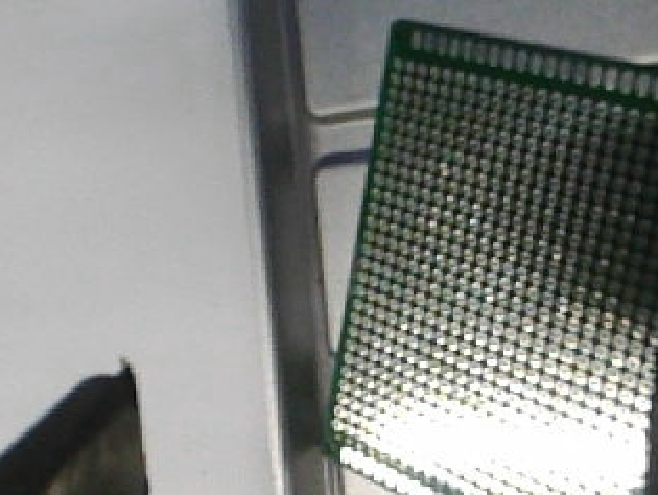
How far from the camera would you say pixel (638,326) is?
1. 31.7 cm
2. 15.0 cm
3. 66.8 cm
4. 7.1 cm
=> 2
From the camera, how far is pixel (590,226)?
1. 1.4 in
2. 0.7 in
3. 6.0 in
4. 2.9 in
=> 3
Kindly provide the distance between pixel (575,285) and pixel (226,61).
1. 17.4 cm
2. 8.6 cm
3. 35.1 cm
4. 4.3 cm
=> 2
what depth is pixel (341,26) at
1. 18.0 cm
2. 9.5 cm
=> 1
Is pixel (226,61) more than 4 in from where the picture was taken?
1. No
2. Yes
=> 2
